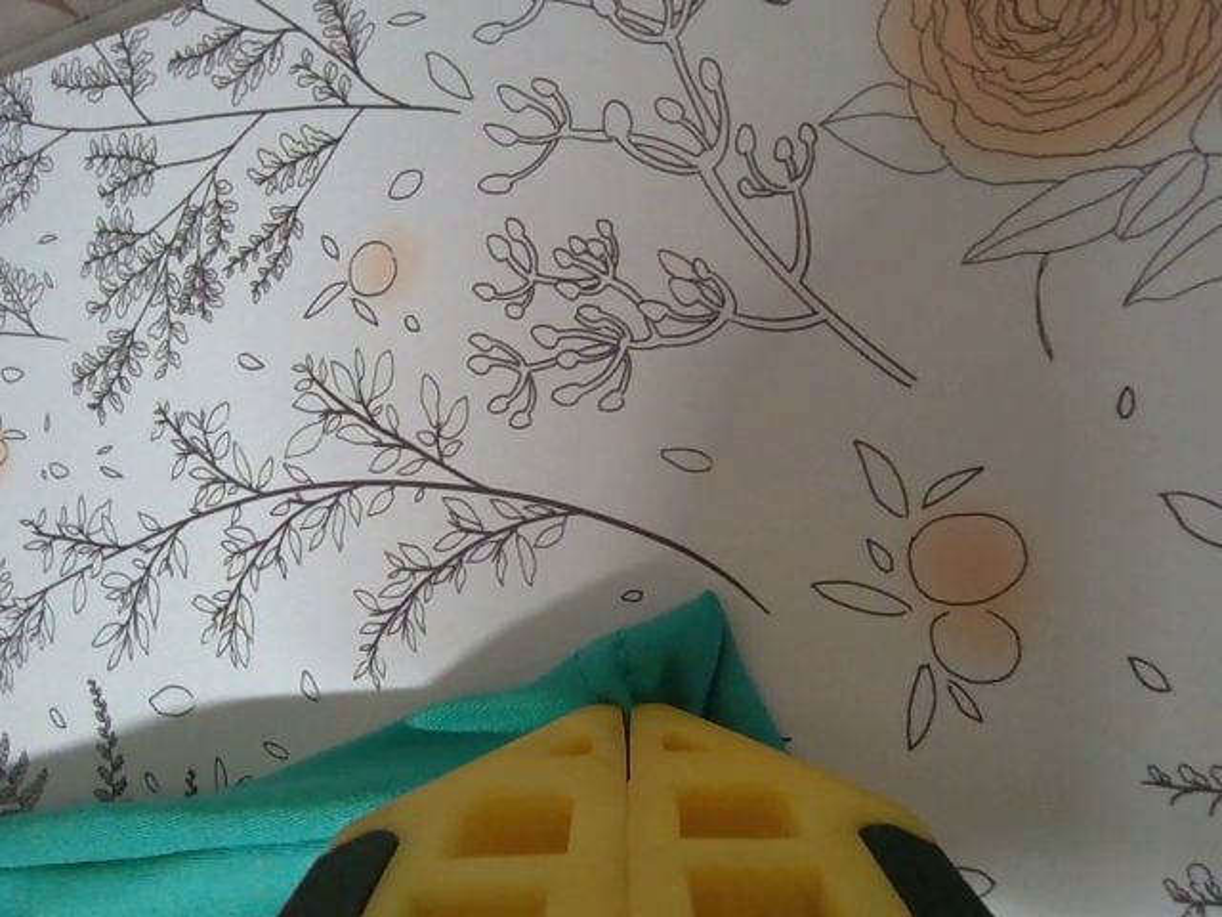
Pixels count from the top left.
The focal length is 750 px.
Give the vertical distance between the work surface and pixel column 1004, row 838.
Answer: 0.0 cm
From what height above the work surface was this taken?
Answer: 9.5 cm
